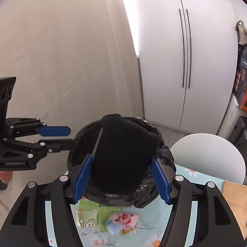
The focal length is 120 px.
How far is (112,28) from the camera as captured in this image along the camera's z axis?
655 mm

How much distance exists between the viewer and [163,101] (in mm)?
1273

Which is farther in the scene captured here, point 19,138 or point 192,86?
point 192,86

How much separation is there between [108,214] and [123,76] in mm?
960

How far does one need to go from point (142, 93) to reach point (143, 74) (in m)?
0.26

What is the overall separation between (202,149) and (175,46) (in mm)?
909

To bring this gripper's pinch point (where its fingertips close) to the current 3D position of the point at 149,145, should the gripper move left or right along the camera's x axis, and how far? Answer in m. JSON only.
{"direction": "right", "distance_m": 0.027}

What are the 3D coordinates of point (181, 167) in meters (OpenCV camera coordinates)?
(0.214, 0.160, 0.370)

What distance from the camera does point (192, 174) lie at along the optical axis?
338 mm

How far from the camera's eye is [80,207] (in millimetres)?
287

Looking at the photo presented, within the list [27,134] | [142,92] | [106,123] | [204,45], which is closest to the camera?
[106,123]

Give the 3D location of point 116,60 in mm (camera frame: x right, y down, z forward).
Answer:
(-52, -491, 817)

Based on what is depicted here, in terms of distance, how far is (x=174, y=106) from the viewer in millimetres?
1222

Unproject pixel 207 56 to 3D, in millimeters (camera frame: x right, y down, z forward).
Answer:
(726, -585, 685)

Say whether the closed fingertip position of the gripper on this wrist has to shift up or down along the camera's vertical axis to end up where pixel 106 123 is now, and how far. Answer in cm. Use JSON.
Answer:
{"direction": "up", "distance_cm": 4.0}

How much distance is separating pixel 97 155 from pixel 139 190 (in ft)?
0.41

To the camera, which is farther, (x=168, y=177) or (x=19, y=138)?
(x=19, y=138)

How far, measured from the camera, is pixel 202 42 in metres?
0.63

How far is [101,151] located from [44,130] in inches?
4.94

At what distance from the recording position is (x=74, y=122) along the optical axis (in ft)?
2.15

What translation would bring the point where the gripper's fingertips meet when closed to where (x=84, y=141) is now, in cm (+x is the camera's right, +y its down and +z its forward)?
(-11.2, 1.3, 20.2)

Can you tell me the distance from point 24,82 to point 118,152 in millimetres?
527

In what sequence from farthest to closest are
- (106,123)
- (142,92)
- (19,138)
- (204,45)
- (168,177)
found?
(142,92) → (204,45) → (19,138) → (106,123) → (168,177)

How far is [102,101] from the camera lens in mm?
822

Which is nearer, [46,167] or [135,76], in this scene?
[46,167]

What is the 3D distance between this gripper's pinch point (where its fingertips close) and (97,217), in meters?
0.26

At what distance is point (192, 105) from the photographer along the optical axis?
1084 mm
